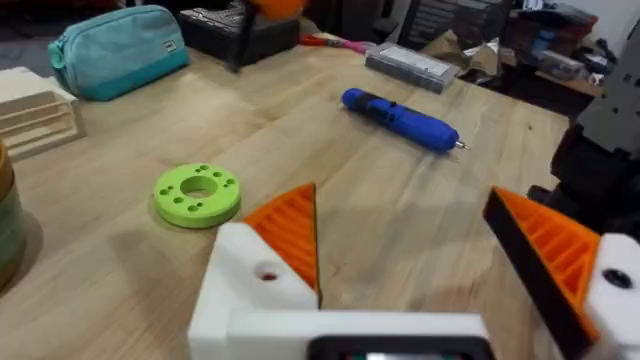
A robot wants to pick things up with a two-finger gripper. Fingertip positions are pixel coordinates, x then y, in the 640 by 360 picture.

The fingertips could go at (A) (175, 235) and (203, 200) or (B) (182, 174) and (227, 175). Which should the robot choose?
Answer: A

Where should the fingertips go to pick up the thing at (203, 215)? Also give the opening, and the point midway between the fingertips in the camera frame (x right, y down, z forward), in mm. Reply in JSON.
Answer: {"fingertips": [[140, 211], [200, 196]], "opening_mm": 61, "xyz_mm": [-152, 21, 381]}

